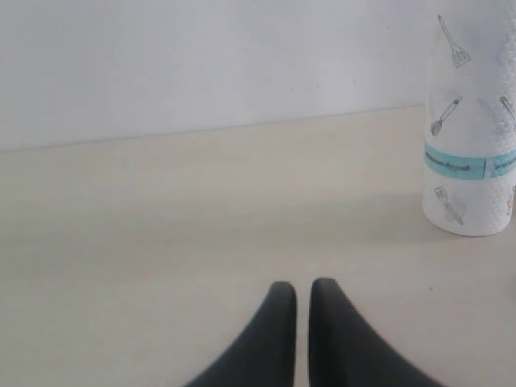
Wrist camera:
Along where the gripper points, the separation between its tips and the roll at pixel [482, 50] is 25.4 cm.
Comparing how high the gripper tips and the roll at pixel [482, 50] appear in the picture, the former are lower.
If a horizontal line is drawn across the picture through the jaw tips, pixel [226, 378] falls below it.
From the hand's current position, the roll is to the right.
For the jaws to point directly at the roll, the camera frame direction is up.
